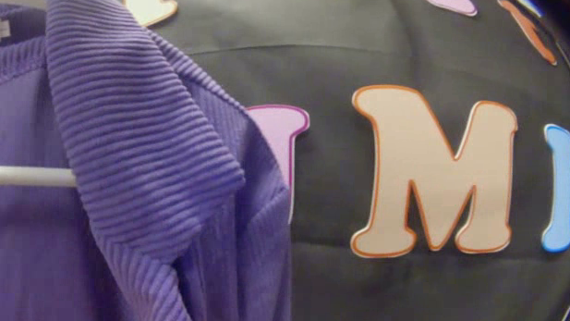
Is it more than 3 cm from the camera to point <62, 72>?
Yes.
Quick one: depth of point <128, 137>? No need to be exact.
8 cm from the camera.
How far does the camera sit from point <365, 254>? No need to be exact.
It's about 46 cm away.
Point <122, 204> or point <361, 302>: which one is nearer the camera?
Looks like point <122, 204>.
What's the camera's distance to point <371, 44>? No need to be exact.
49 cm from the camera.
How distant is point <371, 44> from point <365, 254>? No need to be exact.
Around 41 cm, point to point.
